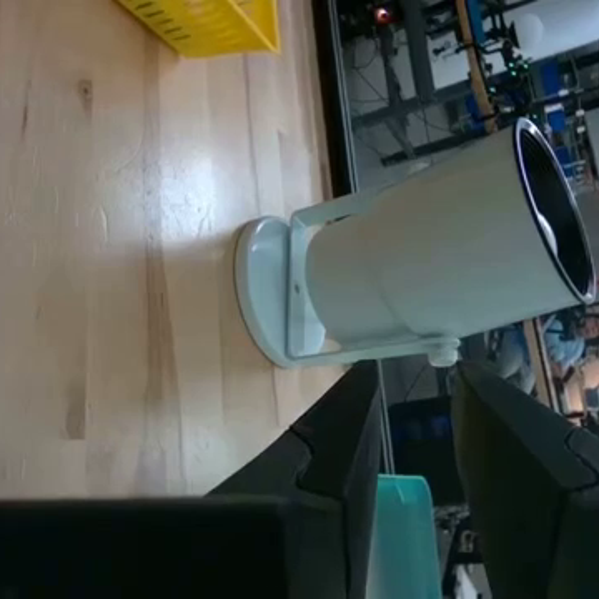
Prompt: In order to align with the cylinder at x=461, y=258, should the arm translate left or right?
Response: Right.

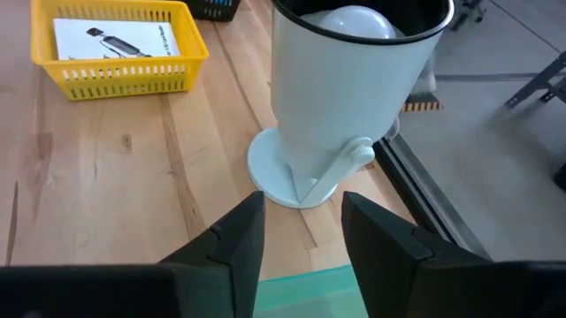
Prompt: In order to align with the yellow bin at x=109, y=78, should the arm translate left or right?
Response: Left.

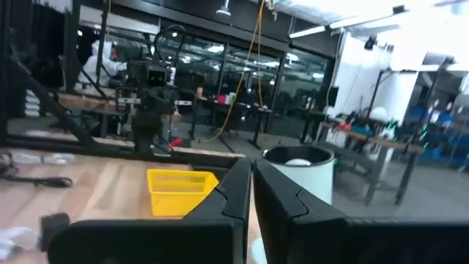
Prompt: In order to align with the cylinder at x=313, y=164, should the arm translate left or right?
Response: Right.

